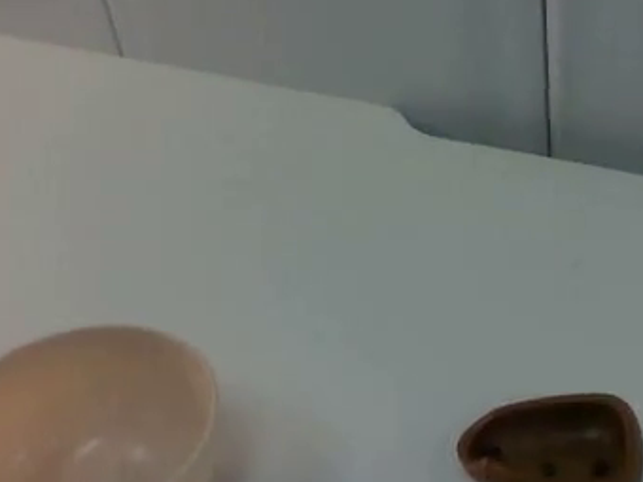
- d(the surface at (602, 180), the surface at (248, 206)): 0.253 meters
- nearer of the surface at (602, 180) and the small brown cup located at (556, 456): The small brown cup located at (556, 456)
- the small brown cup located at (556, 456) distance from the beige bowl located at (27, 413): 0.283 meters
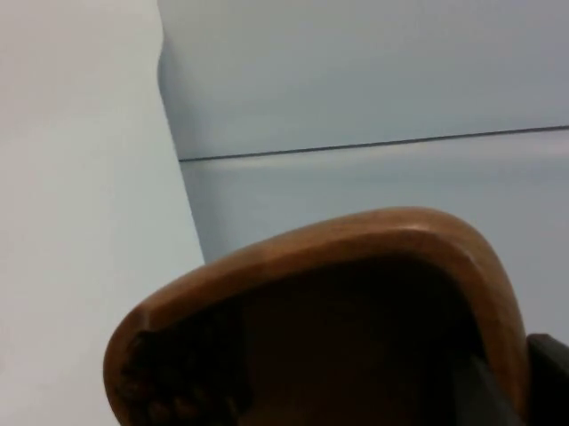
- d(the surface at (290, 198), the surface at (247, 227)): 0.069 meters
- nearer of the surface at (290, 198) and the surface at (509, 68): The surface at (509, 68)
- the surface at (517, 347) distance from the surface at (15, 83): 0.396 meters
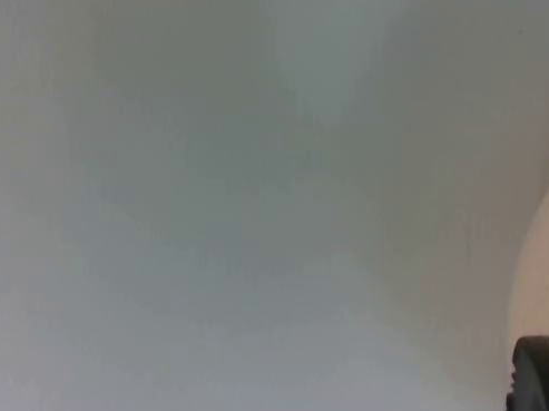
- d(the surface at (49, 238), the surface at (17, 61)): 0.051 meters
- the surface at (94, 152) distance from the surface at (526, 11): 0.130 meters
